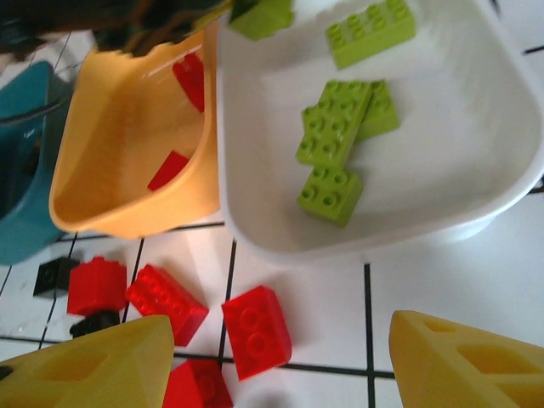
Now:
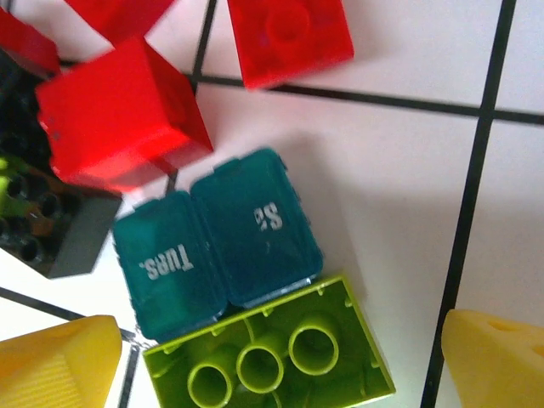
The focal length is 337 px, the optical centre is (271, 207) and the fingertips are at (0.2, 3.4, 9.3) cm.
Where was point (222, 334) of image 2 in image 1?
out of view
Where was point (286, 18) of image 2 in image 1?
[255, 341]
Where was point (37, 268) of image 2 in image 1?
out of view
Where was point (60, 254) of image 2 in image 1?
out of view
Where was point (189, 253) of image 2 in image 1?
out of view
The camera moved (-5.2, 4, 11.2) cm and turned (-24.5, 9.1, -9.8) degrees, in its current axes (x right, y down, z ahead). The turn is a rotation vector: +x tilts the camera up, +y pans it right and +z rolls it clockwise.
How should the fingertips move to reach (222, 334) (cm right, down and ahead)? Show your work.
Same point in image 1: out of view, so can't triangulate
Estimated depth ~ 10.5 cm
Right of the camera = (x - centre x) * depth / focal length = (222 - 271) * 10.5 / 337 = -1.5 cm
Down from the camera = (y - centre y) * depth / focal length = (334 - 207) * 10.5 / 337 = 4.0 cm
Offset = (right, down, depth) - fingertips = (-1.5, 4.0, 10.5) - (0.2, 3.4, 9.3) = (-1.7, 0.6, 1.2) cm
Between the fingers? maybe
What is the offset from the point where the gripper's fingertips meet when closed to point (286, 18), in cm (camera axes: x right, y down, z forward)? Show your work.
Same point in image 1: (255, 341)
Lens distortion: small
With the camera's turn undone = (255, 341) rotated by (24.5, -9.1, 9.8) degrees = (193, 183)
Disparity in y = 183 - 18 = 165 px
Pixels from centre = 183 - 207 = -24 px
Depth = (focal length * move down - pixels from centre * move ahead) / disparity = (337 * 4 - (-24) * 11.2) / 165 = (1348 - (-268.8)) / 165 = 1616.8 / 165 = 9.8 cm
Right of the camera = (x - centre x) * depth / focal length = (286 - 271) * 9.8 / 337 = 0.4 cm
Down from the camera = (y - centre y) * depth / focal length = (18 - 207) * 9.8 / 337 = -5.5 cm
Offset = (right, down, depth) - fingertips = (0.4, -5.5, 9.8) - (0.2, 3.4, 9.3) = (0.2, -8.9, 0.5) cm
Between the fingers? no
